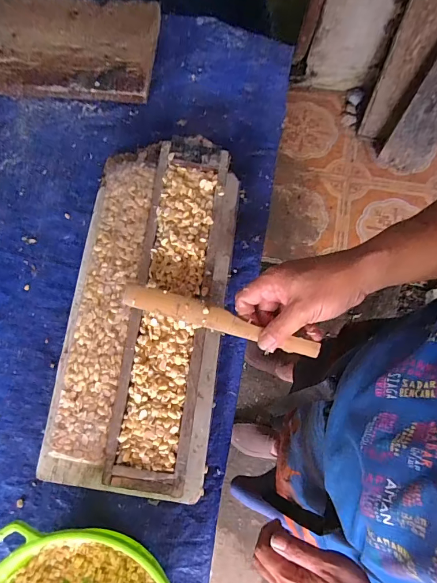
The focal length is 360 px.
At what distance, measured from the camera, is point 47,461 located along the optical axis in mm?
364

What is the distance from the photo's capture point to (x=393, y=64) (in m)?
1.457

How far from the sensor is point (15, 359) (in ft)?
1.404

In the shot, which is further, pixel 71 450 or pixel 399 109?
pixel 399 109

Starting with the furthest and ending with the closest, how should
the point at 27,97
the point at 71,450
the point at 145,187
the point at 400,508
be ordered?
1. the point at 27,97
2. the point at 145,187
3. the point at 71,450
4. the point at 400,508

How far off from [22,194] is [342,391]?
50.3cm

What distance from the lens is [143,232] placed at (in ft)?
1.475

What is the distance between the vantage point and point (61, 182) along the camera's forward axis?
53.7 centimetres

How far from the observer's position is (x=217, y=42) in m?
0.640

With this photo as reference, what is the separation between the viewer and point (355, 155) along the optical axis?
5.386 feet

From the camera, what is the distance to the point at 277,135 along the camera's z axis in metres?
0.590

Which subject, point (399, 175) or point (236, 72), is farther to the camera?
point (399, 175)

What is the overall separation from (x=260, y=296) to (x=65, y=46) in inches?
20.10

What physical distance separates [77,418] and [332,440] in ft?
0.880

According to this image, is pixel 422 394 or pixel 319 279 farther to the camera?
pixel 319 279

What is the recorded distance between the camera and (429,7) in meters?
1.322

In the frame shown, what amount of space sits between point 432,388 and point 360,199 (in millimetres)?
1392

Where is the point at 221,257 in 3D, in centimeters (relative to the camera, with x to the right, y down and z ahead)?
(0.0, -3.9, 48.8)

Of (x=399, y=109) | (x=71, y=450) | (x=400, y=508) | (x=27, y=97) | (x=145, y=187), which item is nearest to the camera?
(x=400, y=508)

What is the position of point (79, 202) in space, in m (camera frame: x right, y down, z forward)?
(-0.203, -0.123, 0.529)

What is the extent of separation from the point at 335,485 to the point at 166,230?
33.9 cm

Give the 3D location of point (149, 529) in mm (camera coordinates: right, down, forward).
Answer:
(-80, 279, 369)

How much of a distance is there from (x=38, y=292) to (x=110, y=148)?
0.241m
